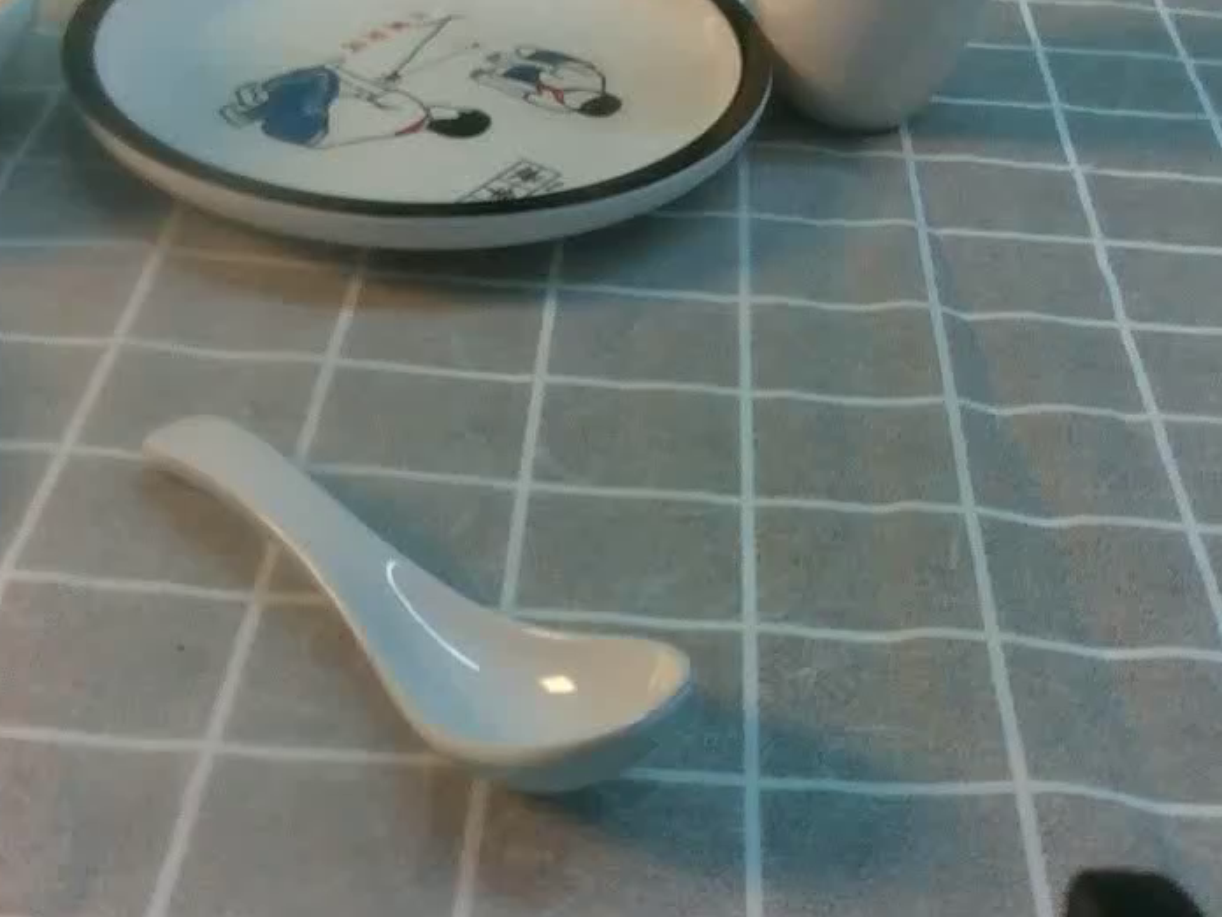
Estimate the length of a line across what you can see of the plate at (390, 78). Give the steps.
Physical size ≈ 18.5 cm
Edges: (67, 79), (769, 79)
Size in pixels = 769 - 67 = 702 px
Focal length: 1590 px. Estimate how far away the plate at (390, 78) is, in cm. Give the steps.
Distance from the camera = focal length * physical size / size in pixels = 1590 * 18.5 / 702 = 41.9 cm
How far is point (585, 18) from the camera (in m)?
0.490
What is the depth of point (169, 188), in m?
0.391
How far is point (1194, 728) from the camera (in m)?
0.304
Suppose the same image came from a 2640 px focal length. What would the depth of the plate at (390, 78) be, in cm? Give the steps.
Distance from the camera = focal length * physical size / size in pixels = 2640 * 18.5 / 702 = 69.6 cm
